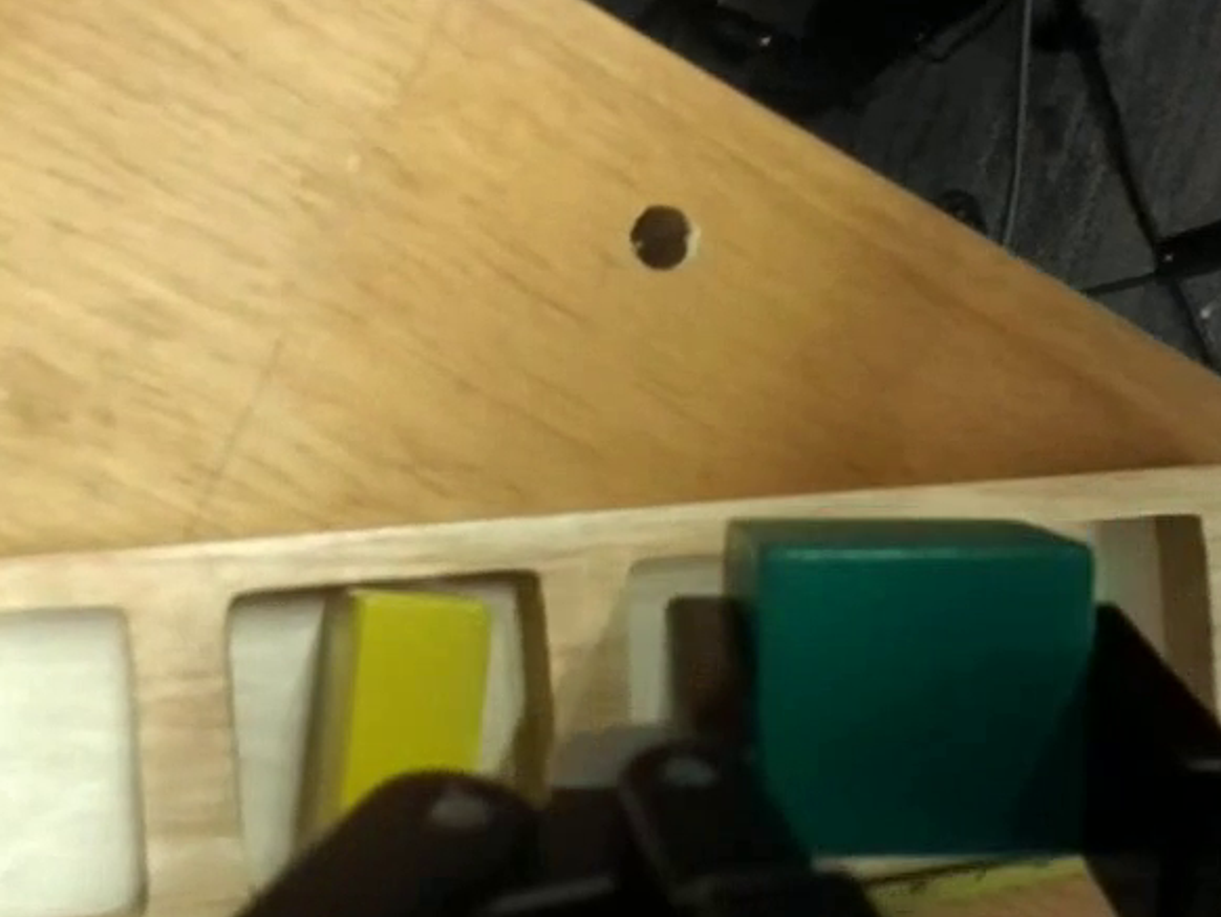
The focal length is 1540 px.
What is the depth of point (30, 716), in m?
0.186
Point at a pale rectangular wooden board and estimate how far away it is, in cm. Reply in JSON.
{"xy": [1171, 525], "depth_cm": 23.2}
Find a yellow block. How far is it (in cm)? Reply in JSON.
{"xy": [397, 714], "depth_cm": 17.3}
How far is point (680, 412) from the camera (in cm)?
21.7
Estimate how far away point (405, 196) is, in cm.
20.6
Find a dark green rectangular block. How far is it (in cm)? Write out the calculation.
Position in the image: (919, 620)
Opposite edges: (754, 688), (1081, 688)
Size in pixels = 1081 − 754 = 327 px
True size ≈ 3.3 cm
Distance = focal length × true size / size in pixels = 1540 × 3.3 / 327 = 15.5 cm
